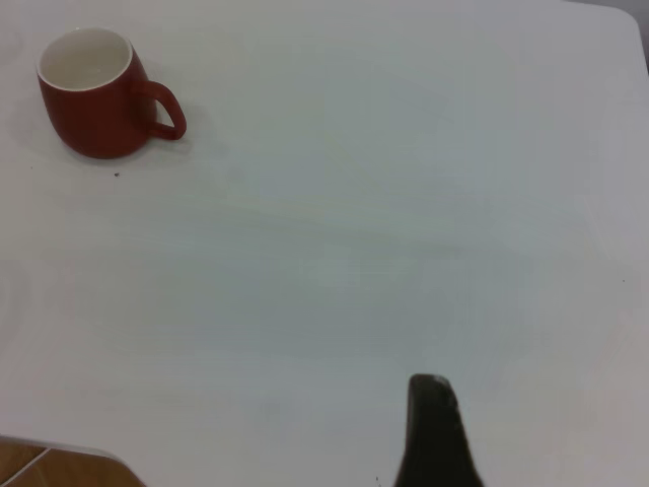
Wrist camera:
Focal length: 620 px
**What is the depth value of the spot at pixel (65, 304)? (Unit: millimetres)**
Approximately 510 millimetres.

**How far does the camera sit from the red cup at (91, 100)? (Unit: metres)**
Approximately 0.51 metres.

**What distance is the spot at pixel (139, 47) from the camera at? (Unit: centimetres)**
Approximately 67 centimetres.

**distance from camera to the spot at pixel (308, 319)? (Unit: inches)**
Approximately 20 inches.

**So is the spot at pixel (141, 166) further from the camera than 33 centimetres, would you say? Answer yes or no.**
Yes.

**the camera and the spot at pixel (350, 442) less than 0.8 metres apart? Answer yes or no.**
Yes.

